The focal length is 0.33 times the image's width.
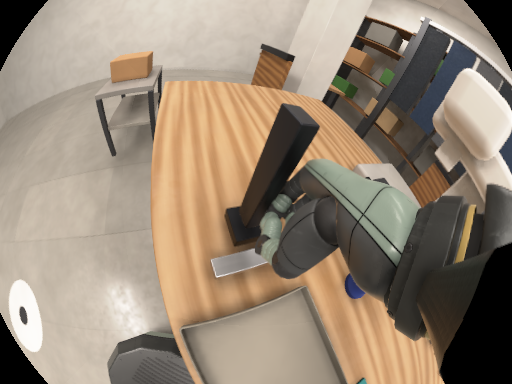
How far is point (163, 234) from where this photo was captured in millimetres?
242

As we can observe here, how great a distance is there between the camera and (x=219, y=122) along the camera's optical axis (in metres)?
0.47

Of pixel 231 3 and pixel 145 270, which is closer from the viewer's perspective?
pixel 145 270

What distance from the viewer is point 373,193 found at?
6.6cm

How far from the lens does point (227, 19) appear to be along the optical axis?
217.0 cm

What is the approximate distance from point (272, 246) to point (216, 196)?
19.9 cm

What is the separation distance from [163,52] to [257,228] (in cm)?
405.1

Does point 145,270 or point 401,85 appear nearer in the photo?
point 145,270

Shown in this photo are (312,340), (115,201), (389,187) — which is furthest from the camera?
(115,201)

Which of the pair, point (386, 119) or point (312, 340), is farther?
point (386, 119)

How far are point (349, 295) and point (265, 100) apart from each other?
0.75 meters

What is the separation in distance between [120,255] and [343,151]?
1.28 m

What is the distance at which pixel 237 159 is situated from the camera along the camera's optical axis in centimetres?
39.2

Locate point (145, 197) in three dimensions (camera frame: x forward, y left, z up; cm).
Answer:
(101.9, 77.2, -3.8)

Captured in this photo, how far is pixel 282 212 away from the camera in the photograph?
0.20 metres

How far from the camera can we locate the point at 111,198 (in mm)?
917

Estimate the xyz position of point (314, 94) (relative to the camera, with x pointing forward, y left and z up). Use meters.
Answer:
(1.200, -0.486, 0.810)

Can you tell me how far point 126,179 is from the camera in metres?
1.04

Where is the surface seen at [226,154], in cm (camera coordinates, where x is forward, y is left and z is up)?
(39.2, 7.0, 8.9)

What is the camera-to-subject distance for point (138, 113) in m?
1.04

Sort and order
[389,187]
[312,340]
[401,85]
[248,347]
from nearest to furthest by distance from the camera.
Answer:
[389,187], [248,347], [312,340], [401,85]

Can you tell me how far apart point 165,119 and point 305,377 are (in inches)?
26.32

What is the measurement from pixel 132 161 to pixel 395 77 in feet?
10.16
